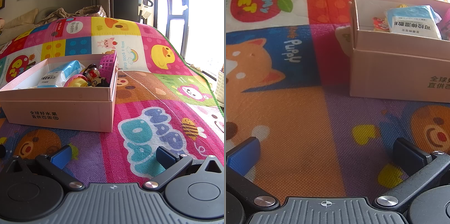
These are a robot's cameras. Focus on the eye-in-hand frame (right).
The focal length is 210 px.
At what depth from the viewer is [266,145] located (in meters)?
0.159

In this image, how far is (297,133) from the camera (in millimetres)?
171

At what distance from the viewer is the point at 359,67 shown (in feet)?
0.592

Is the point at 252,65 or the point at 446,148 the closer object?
the point at 446,148

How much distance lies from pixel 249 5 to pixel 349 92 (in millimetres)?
325

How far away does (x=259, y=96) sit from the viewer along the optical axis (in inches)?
7.89

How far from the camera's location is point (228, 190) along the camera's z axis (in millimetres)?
69

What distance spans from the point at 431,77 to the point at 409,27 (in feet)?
0.258

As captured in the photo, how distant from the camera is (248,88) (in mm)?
209

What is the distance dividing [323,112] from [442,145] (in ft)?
0.367

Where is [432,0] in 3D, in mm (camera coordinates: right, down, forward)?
(152, -170, 268)

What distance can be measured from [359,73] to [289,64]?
0.102 meters

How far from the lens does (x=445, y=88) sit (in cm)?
19.0

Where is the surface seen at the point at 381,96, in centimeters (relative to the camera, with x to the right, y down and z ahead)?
(4.3, -1.5, 20.2)

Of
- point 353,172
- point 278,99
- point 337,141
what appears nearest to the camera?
point 353,172

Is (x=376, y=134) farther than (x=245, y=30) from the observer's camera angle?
No

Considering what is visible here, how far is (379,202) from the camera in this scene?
0.065 m

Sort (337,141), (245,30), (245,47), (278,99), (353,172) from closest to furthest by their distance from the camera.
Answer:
(353,172), (337,141), (278,99), (245,47), (245,30)

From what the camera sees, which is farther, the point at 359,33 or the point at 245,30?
the point at 245,30

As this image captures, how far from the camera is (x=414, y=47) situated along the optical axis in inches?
6.48

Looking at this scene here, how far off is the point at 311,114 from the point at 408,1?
0.749 ft

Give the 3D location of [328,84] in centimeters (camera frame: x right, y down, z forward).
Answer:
(-1.0, -2.9, 22.1)

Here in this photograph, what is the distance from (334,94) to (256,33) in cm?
20.7
